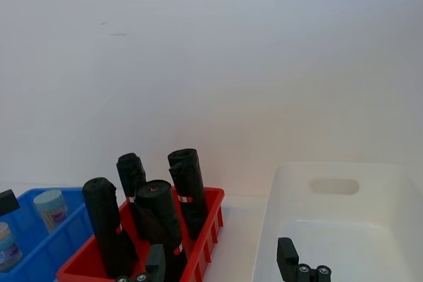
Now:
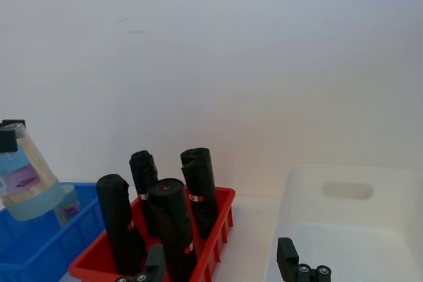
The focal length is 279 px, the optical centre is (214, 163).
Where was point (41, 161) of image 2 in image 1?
moved
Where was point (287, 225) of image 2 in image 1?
[276, 222]
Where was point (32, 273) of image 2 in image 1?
[19, 281]
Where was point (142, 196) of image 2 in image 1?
[130, 199]
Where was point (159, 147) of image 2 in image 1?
[145, 149]
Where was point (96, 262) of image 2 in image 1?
[85, 267]
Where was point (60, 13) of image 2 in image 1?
[41, 15]
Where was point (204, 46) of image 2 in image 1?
[189, 47]
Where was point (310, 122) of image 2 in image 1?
[296, 120]
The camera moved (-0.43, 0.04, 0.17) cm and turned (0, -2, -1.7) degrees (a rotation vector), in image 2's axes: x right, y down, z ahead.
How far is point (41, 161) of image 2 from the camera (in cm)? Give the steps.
Match in image 1: it moved, so can't triangulate
Depth ≈ 25.9 cm
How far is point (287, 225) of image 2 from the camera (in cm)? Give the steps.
Match in image 1: (276, 222)
Lens distortion: small
Without the rotation = (276, 222) rotated by (0, 2, 1.7) degrees = (285, 224)
Shift in x = 285 − 287 = -2 px, too small to triangulate
Depth ≈ 46.3 cm
